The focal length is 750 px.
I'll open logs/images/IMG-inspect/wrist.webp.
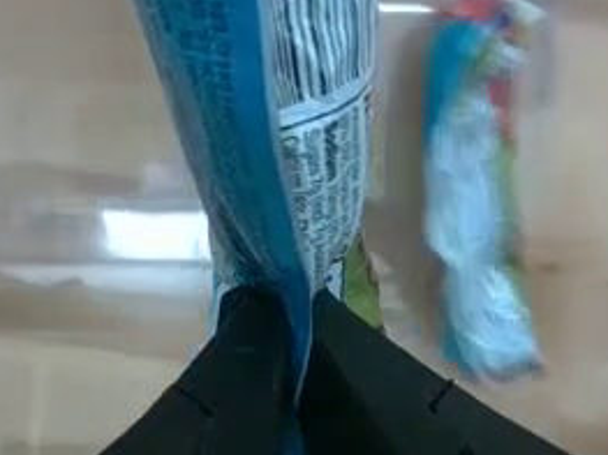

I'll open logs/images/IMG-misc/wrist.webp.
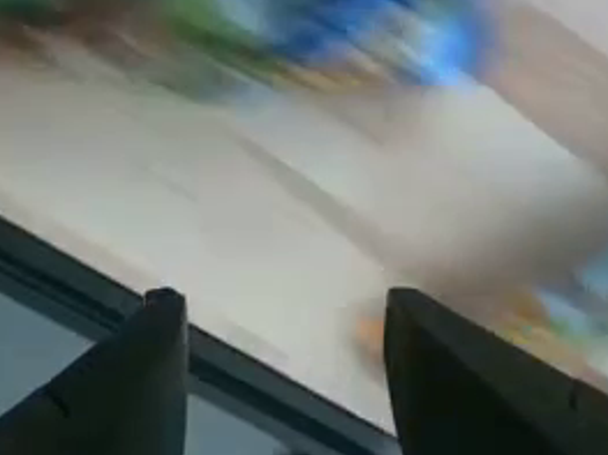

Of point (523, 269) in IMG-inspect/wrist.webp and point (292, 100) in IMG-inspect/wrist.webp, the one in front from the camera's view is point (292, 100) in IMG-inspect/wrist.webp.
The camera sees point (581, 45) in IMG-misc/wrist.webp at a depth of 0.182 m.
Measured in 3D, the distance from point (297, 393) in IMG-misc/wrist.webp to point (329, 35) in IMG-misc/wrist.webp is 0.116 m.
